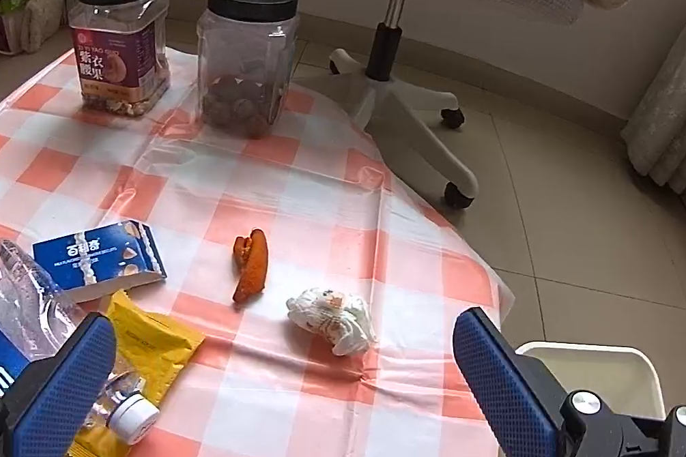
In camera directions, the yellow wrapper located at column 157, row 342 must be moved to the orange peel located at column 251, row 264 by 0.065 metres to the right, 0.051 metres up and 0.052 metres forward.
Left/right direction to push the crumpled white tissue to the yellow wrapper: left.
